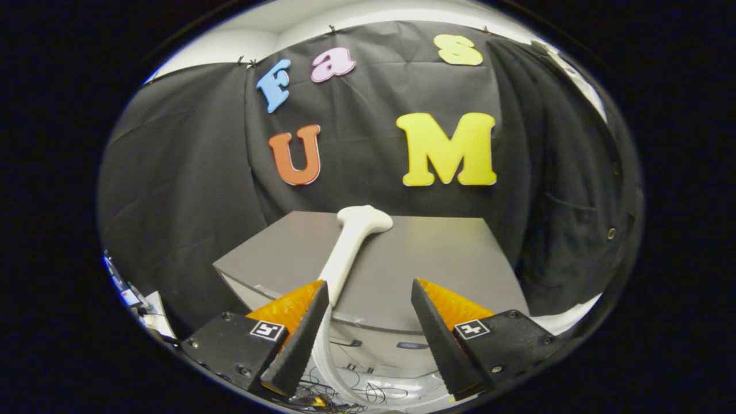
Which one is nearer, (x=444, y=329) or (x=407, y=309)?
(x=444, y=329)

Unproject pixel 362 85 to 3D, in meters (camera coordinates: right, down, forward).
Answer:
(-0.040, -0.542, 0.542)

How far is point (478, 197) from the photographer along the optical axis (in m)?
0.656

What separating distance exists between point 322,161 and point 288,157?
0.176 metres

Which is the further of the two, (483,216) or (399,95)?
(483,216)

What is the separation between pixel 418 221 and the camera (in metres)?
0.420

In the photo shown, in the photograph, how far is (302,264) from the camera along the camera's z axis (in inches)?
11.19

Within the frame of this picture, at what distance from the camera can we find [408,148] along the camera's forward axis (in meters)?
0.630

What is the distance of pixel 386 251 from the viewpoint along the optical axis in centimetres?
31.8

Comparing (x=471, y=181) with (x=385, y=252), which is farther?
(x=471, y=181)

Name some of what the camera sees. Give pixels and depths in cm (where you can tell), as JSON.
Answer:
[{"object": "white garment steamer", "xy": [351, 241], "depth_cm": 28.4}, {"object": "black cloth wall", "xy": [184, 172]}, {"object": "white hose", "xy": [328, 368]}]

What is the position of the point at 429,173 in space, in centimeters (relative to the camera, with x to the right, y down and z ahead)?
(21.0, -15.8, 65.4)

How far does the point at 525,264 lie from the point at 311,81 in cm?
96.6

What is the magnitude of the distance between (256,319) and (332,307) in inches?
5.29

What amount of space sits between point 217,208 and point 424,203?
37.32 inches

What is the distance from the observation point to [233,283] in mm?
248

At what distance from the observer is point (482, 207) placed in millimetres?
668

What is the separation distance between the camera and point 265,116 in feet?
2.223
